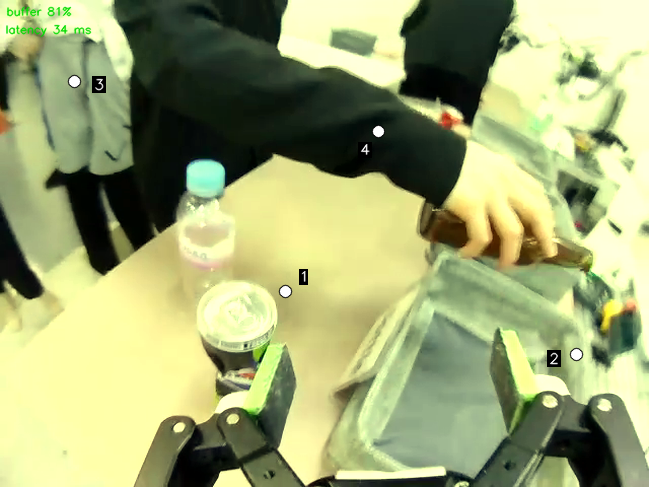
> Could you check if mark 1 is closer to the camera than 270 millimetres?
No
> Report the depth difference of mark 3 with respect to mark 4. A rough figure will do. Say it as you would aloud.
Four hundred seventy-six millimetres
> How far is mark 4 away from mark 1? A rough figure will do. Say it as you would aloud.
Two hundred twenty-eight millimetres
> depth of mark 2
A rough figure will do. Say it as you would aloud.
Three hundred fifty-nine millimetres
